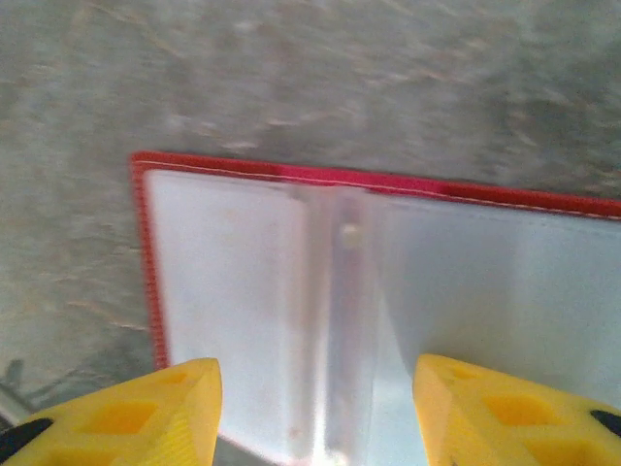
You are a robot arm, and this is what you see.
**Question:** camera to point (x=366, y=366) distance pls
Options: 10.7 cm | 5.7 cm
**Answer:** 10.7 cm

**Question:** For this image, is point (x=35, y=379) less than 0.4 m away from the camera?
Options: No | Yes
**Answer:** Yes

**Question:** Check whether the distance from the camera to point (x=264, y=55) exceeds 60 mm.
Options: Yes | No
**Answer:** Yes

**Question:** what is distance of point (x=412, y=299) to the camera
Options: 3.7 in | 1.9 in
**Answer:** 3.7 in

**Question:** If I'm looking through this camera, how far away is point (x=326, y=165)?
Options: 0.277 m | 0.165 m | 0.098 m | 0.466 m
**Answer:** 0.098 m

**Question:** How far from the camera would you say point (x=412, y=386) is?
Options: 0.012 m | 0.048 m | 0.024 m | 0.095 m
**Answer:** 0.095 m

